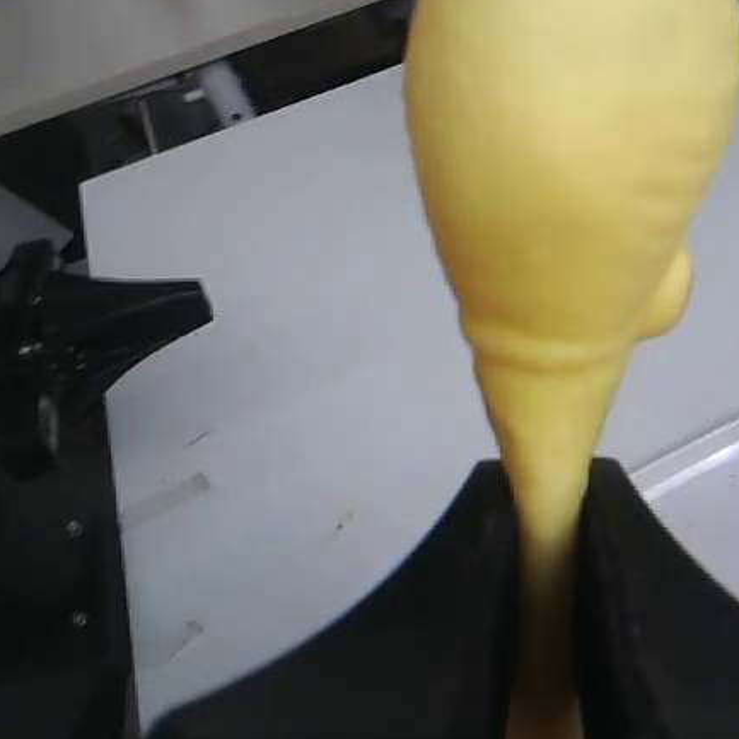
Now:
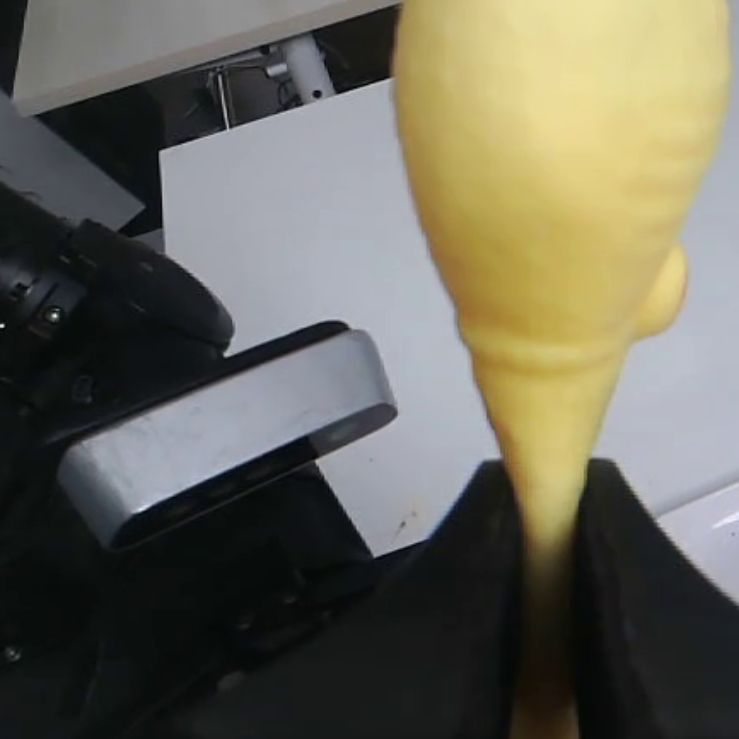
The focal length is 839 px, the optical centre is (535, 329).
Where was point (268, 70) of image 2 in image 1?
[185, 96]
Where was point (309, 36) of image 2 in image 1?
[226, 61]
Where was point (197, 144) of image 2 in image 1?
[122, 172]
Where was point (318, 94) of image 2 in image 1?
[238, 117]
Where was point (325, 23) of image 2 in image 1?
[243, 46]
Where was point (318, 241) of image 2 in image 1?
[246, 262]
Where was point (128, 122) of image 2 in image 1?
[52, 152]
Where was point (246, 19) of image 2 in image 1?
[164, 47]
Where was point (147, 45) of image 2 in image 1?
[65, 77]
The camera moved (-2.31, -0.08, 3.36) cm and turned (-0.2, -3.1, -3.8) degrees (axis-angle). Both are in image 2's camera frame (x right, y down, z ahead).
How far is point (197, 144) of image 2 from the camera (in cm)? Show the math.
In image 1: (122, 172)
Lens distortion: small
Without the rotation = (122, 172) rotated by (0.2, 3.1, 3.8) degrees = (188, 148)
Disparity in x = 188 − 197 = -9 px, too small to triangulate
Depth ≈ 87.9 cm
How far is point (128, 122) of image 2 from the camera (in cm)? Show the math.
In image 1: (52, 152)
Lens distortion: small
Without the rotation = (52, 152) rotated by (0.2, 3.1, 3.8) degrees = (123, 125)
Disparity in x = 123 − 128 = -5 px, too small to triangulate
Depth ≈ 134.7 cm
